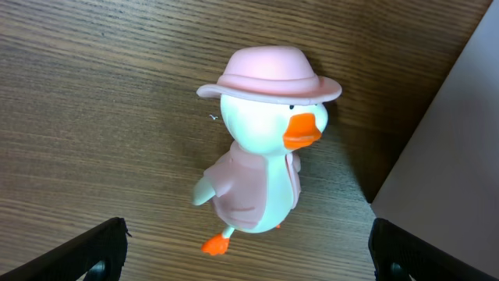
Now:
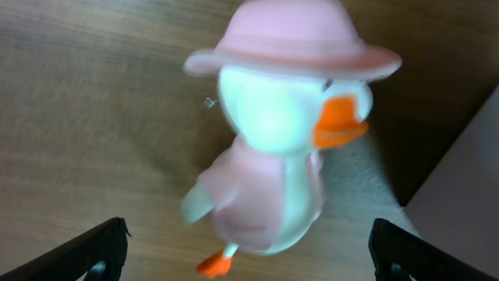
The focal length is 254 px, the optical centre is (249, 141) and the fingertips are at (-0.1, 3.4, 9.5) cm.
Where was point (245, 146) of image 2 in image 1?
[239, 148]
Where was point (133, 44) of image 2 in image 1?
[156, 75]
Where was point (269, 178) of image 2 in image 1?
[256, 171]
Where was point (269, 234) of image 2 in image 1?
[256, 214]
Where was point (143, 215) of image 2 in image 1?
[155, 210]
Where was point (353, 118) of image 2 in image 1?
[312, 128]
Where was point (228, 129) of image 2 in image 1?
[226, 138]
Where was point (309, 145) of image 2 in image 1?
[283, 147]
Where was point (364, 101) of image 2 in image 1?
[320, 117]
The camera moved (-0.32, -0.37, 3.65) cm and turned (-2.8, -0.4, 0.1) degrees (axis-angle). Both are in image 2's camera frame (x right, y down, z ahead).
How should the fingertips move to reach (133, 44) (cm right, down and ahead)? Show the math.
Match in image 1: (156, 75)
Lens distortion: small
With the camera's turn undone = (156, 75) rotated by (2.8, 0.4, -0.1) degrees = (157, 62)
Disparity in x = 157 - 133 = 24 px
Pixels from centre = 157 - 249 = -92 px
Depth = (focal length × move right - pixels from centre × move ahead) / disparity = (254 × (-0.32) - (-92) × 3.65) / 24 = (-81.28 - (-335.8)) / 24 = 254.52 / 24 = 10.6 cm
Right of the camera = (x - centre x) × depth / focal length = (133 - 249) × 10.6 / 254 = -4.8 cm
Down from the camera = (y - centre y) × depth / focal length = (44 - 141) × 10.6 / 254 = -4.0 cm
Offset = (right, down, depth) - fingertips = (-4.8, -4.0, 10.6) - (-0.1, 3.4, 9.5) = (-4.7, -7.4, 1.1) cm
Between the fingers? no
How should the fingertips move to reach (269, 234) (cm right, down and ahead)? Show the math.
Match in image 1: (256, 214)
Lens distortion: small
With the camera's turn undone = (256, 214) rotated by (2.8, 0.4, -0.1) degrees = (258, 201)
Disparity in y = 201 - 234 = -33 px
Pixels from centre = 201 - 141 = 60 px
Depth = (focal length × move down - pixels from centre × move ahead) / disparity = (254 × (-0.37) - 60 × 3.65) / (-33) = (-93.98 - 219) / (-33) = -312.98 / (-33) = 9.5 cm
Right of the camera = (x - centre x) × depth / focal length = (269 - 249) × 9.5 / 254 = 0.7 cm
Down from the camera = (y - centre y) × depth / focal length = (234 - 141) × 9.5 / 254 = 3.5 cm
Offset = (right, down, depth) - fingertips = (0.7, 3.5, 9.5) - (-0.1, 3.4, 9.5) = (0.8, 0.1, 0.0) cm
Between the fingers? yes
